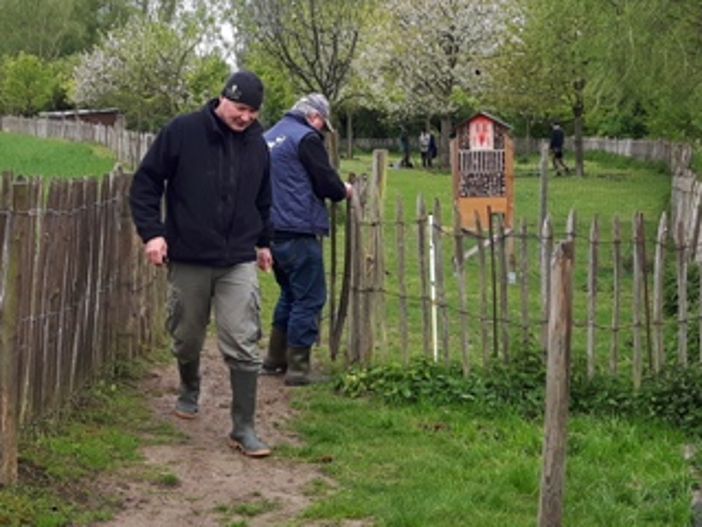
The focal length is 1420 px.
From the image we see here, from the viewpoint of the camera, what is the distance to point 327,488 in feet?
23.6

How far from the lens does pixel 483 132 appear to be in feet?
55.1

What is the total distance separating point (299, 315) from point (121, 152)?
25715 mm

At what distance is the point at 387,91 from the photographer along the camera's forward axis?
172 feet

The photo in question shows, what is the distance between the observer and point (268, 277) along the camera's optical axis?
1457 centimetres

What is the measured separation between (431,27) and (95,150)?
42.9 ft

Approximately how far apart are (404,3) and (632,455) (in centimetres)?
4477

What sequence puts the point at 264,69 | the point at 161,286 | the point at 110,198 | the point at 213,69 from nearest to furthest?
the point at 110,198 → the point at 161,286 → the point at 264,69 → the point at 213,69

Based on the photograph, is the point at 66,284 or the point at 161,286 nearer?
the point at 66,284

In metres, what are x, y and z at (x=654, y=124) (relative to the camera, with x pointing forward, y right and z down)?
(24.94, 5.37, -2.46)

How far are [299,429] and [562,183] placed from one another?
94.1ft

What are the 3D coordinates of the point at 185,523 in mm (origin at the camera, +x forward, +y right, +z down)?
(6572, -753, 1179)

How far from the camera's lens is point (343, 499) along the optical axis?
6947mm

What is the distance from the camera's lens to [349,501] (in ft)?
22.7

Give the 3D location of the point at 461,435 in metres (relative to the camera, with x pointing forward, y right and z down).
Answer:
(8.23, 0.64, 0.99)

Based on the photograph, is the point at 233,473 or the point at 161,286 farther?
the point at 161,286

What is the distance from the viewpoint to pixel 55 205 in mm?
7439

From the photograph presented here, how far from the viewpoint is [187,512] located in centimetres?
675

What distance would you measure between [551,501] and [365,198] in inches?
191

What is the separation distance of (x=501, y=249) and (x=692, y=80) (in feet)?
35.1

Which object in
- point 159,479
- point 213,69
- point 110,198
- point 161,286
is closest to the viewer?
point 159,479

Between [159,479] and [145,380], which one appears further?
[145,380]

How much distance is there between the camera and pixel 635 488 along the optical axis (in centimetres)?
705
